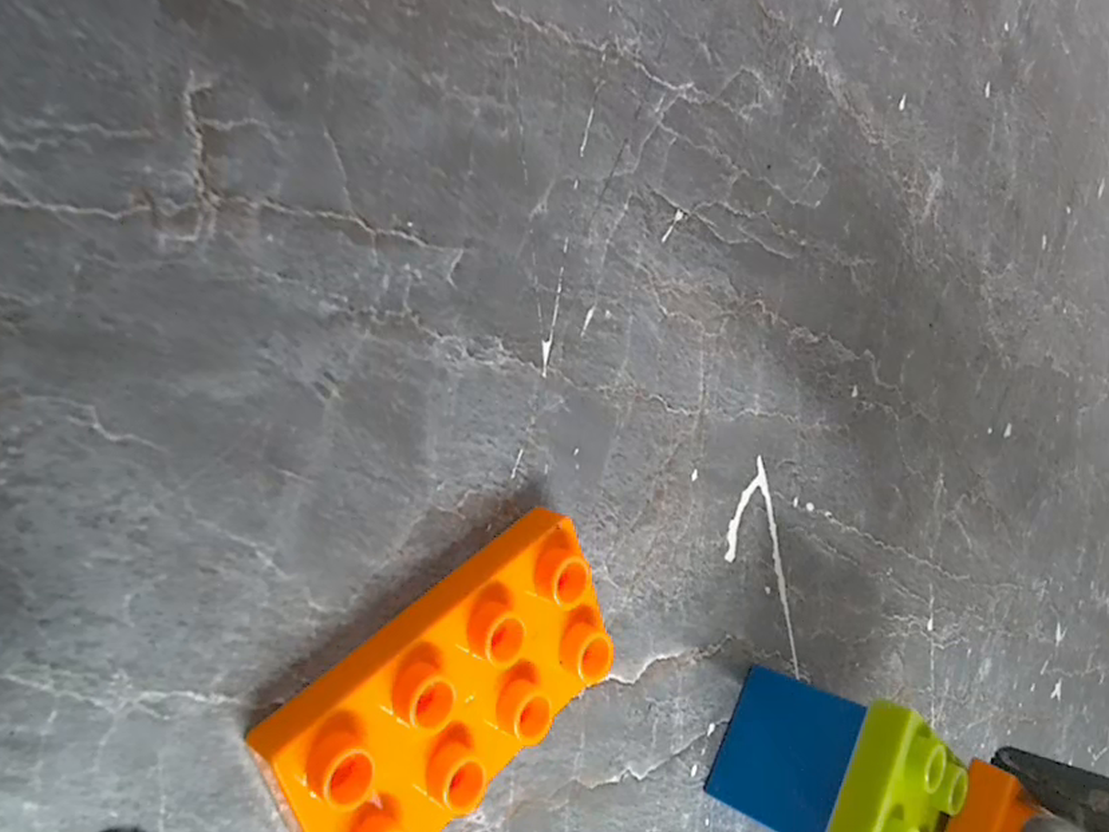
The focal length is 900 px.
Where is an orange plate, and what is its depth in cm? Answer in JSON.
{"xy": [389, 745], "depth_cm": 14.3}
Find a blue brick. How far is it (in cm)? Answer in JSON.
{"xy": [782, 763], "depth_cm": 20.7}
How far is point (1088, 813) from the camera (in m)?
0.182
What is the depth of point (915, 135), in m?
0.263
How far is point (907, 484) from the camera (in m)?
0.276
